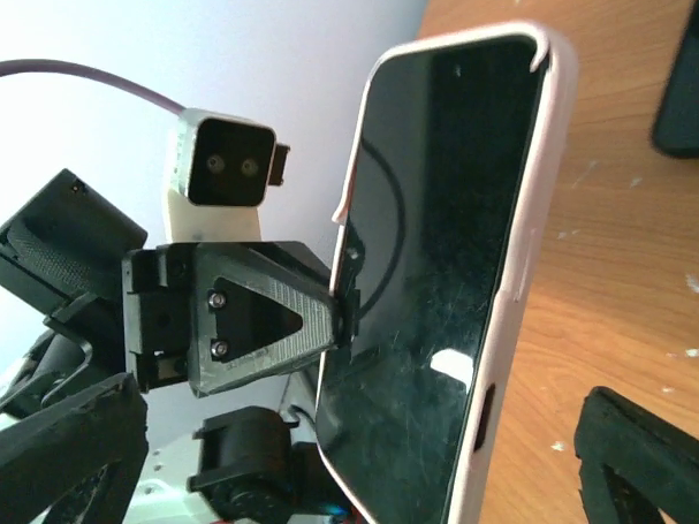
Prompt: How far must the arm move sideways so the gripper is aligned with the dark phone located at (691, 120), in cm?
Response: right: 16.1 centimetres

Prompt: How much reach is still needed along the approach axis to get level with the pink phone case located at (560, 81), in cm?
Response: 3.9 centimetres

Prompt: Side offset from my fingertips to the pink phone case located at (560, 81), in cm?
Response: right: 4.4 centimetres

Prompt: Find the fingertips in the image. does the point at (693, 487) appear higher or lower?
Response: lower

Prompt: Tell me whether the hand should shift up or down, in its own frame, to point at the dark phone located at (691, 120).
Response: up

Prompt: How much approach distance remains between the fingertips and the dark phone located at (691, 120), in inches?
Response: 6.1 inches

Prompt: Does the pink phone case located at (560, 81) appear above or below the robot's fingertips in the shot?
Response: above

